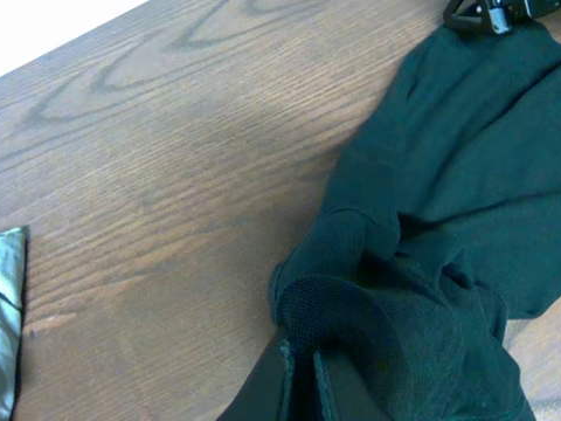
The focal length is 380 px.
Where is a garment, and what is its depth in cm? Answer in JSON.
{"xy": [504, 170], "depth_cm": 33.3}
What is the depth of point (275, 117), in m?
0.391
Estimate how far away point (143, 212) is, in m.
0.373
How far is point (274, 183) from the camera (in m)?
0.363
